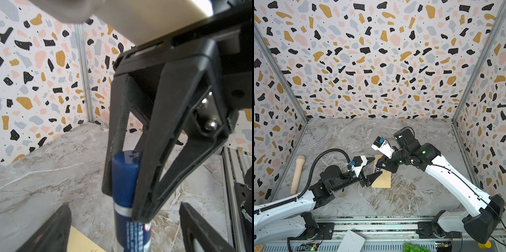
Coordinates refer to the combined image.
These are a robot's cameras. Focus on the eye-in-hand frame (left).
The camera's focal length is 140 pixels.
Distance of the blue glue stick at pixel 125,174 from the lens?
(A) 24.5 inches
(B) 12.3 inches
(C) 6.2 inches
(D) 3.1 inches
D
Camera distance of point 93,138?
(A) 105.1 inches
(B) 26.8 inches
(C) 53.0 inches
B
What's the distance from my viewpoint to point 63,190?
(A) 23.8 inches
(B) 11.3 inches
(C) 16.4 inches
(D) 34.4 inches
C
